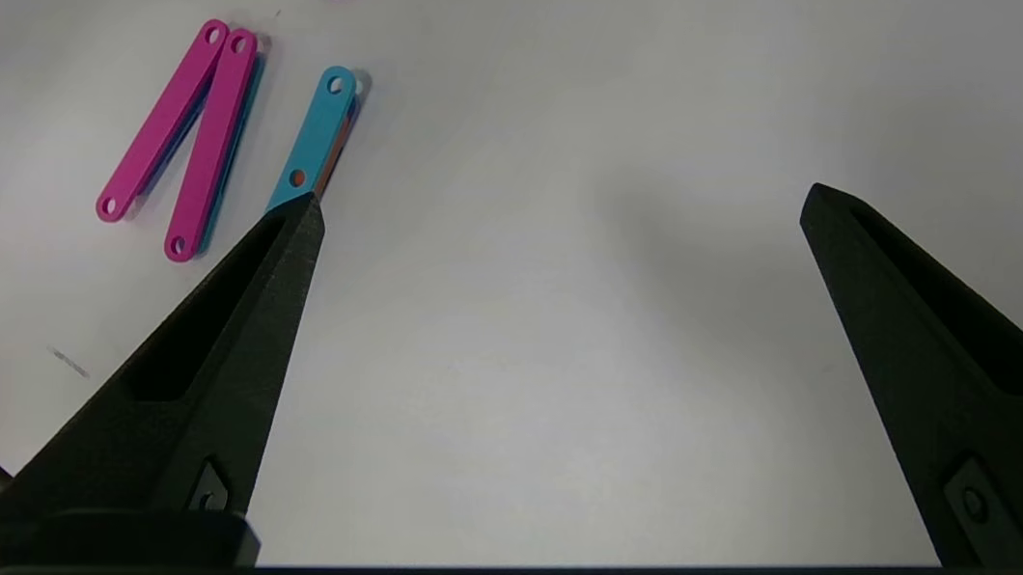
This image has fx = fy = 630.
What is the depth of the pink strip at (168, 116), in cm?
35.1
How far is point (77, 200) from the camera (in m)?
0.374
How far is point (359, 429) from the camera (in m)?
0.293
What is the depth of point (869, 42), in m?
0.253
